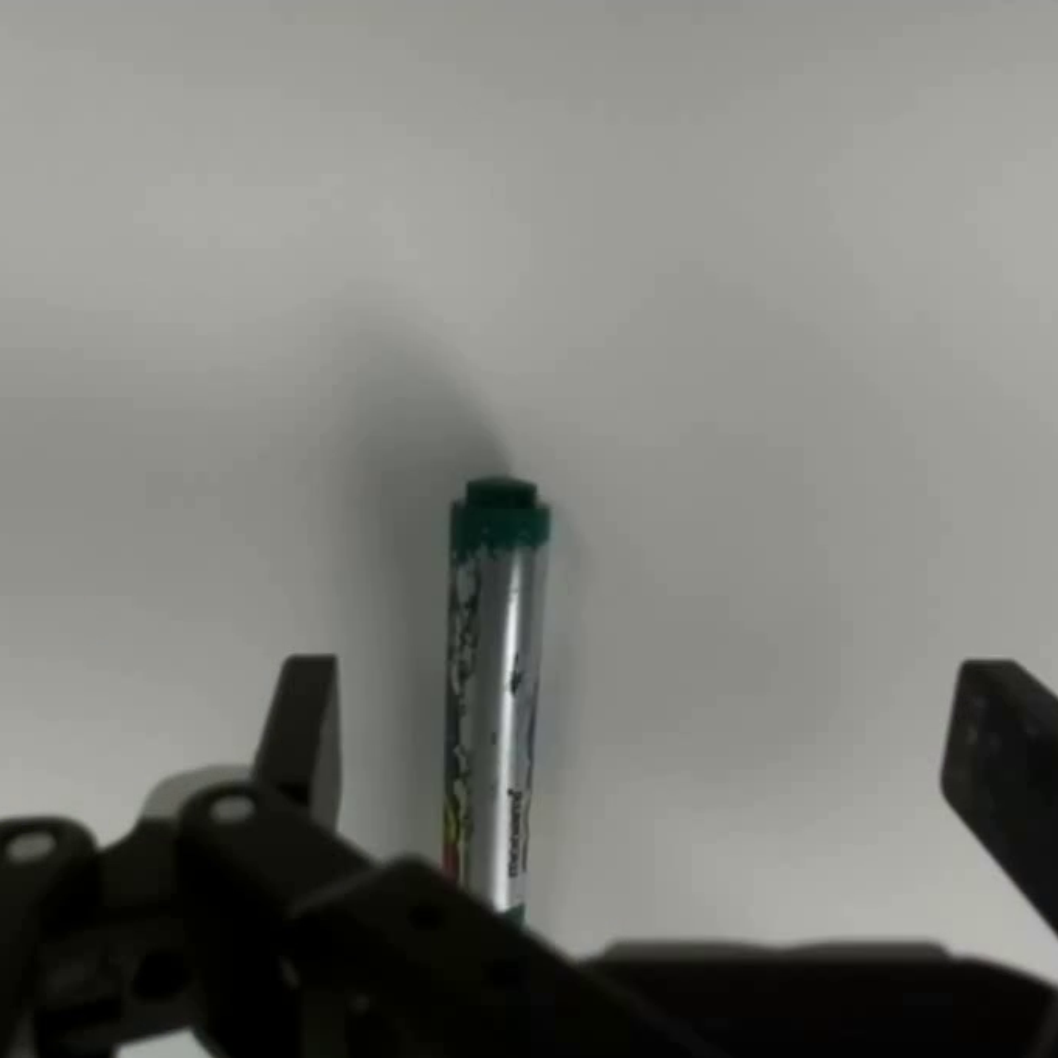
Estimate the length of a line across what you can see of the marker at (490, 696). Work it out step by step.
Actual span ~ 1.8 cm
Edges: (446, 694), (537, 700)
Apparent span = sqrt((537 - 446)**2 + (700 - 694)**2) = 91 px
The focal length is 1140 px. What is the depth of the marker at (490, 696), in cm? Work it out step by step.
Distance from the camera = focal length * actual span / apparent span = 1140 * 1.8 / 91 = 22.5 cm
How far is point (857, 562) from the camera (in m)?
0.23
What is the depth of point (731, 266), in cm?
22.6
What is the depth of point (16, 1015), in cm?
8.7
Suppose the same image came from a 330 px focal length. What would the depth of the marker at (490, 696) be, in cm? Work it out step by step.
Distance from the camera = focal length * actual span / apparent span = 330 * 1.8 / 91 = 6.5 cm
